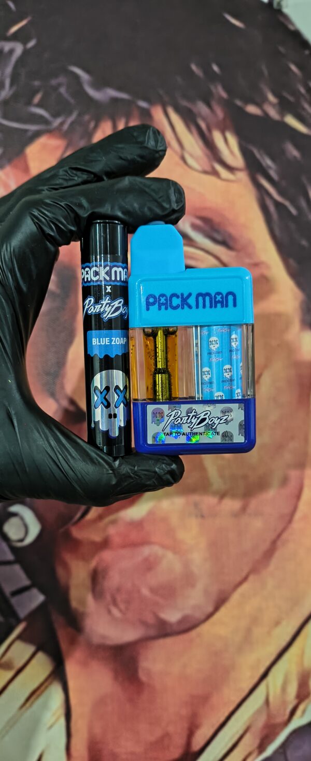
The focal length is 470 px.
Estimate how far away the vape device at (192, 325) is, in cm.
16.9
